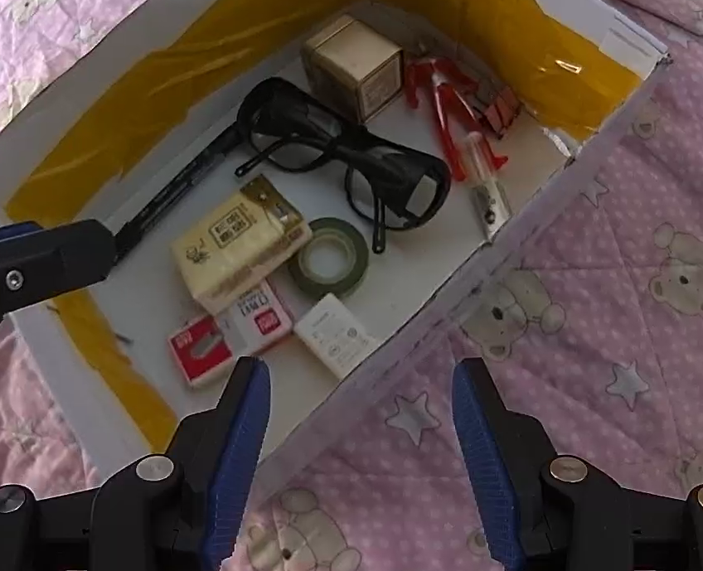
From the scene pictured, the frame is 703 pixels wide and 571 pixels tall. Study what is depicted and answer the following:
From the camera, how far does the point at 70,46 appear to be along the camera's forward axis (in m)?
0.394

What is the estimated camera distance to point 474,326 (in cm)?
28.8

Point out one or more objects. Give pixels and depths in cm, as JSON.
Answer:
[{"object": "green tape roll", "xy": [330, 258], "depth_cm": 30.2}, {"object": "gold cube box", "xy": [355, 67], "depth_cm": 29.0}, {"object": "cream tissue pack", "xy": [235, 245], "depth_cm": 27.6}, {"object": "white charger", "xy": [334, 336], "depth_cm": 27.3}, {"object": "white box", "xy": [554, 187], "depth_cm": 18.6}, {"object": "red card pack", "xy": [201, 353], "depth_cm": 28.3}]

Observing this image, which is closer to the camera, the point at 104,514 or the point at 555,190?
the point at 104,514

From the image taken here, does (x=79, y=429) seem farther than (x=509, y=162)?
No

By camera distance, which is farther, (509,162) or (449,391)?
(509,162)

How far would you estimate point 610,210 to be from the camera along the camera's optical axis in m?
0.298

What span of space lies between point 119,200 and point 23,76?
21.5 centimetres

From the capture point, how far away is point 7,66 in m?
0.395

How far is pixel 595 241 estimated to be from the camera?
0.293 metres

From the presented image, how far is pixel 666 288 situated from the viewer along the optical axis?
10.98 inches

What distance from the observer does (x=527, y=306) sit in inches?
11.31

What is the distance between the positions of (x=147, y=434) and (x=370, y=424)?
120 millimetres

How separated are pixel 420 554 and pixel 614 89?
276 millimetres

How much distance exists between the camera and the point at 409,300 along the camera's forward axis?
11.53 inches

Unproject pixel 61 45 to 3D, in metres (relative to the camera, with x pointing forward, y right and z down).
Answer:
(0.394, -0.281, -0.223)

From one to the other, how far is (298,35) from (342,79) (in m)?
0.077

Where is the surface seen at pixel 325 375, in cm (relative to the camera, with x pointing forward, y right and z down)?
(28.5, -1.5, 5.1)
